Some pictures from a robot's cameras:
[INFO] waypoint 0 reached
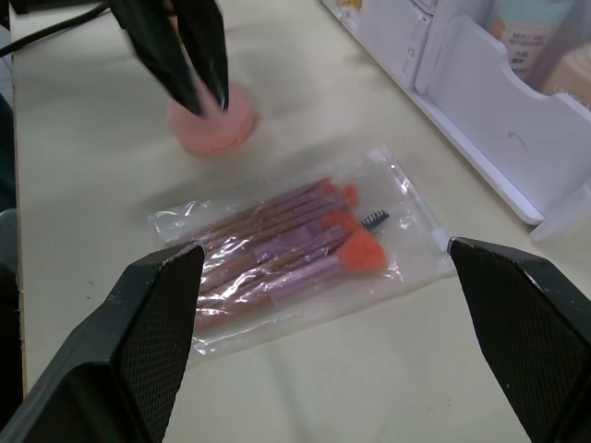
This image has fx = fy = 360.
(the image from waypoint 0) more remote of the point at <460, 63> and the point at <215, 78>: point at <460, 63>
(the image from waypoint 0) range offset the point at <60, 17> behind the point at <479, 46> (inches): 5
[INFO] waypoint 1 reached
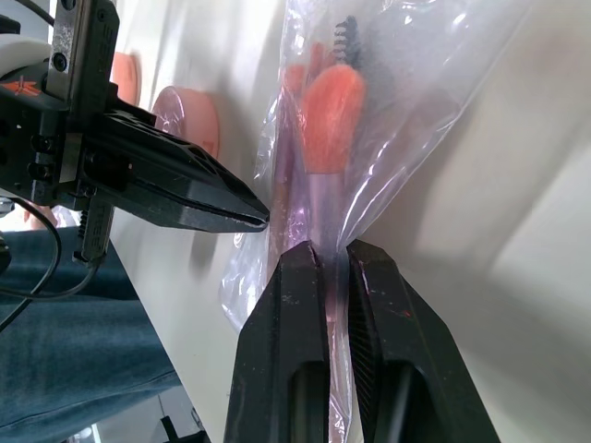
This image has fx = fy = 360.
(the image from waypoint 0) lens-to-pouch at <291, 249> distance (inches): 7
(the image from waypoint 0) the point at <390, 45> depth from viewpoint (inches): 9
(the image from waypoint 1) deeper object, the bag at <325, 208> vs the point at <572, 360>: bag at <325, 208>
